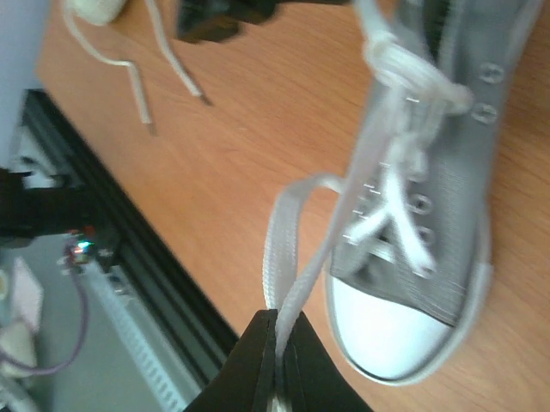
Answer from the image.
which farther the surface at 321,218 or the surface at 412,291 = the surface at 321,218
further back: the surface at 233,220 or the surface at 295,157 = the surface at 233,220
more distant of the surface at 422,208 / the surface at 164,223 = the surface at 164,223
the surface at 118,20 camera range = 40 cm
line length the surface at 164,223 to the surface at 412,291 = 27 cm
